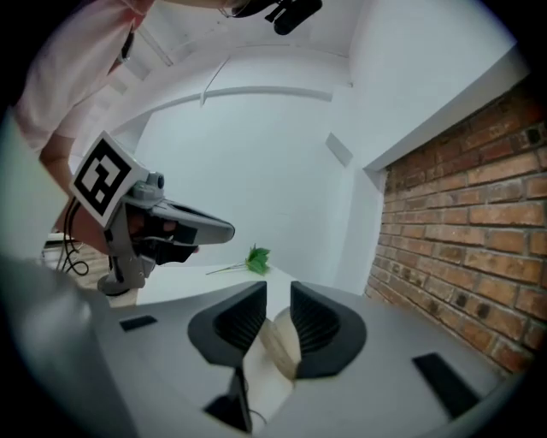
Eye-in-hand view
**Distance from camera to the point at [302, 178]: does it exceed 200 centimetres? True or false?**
false

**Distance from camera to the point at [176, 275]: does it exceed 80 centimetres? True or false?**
false

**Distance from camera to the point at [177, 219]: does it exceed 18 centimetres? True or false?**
false

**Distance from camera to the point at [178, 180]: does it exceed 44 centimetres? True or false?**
true

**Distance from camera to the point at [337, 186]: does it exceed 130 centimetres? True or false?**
false

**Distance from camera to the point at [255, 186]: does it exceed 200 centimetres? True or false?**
false

